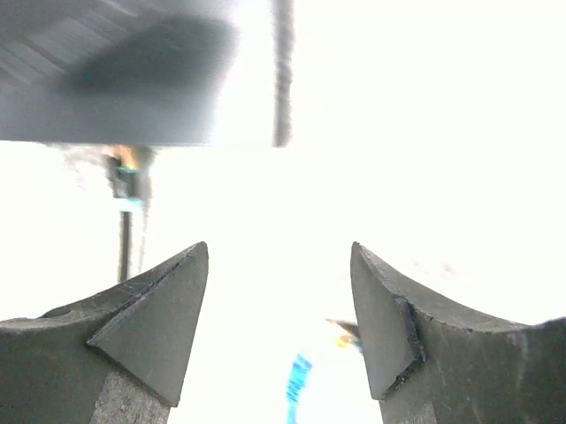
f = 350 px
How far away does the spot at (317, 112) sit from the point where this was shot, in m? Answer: About 0.169 metres.
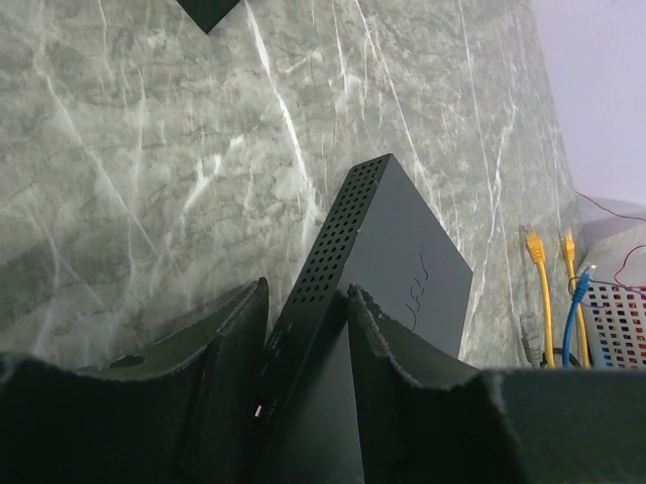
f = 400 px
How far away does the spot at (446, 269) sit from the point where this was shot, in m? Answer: About 0.220 metres.
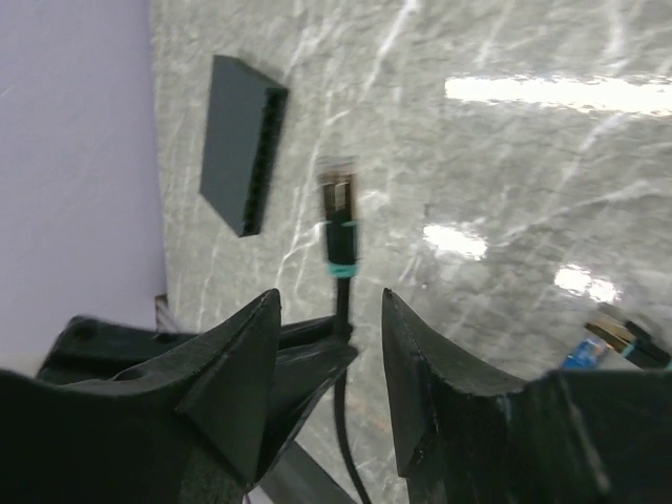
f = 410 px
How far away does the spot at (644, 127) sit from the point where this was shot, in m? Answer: About 0.188 metres.
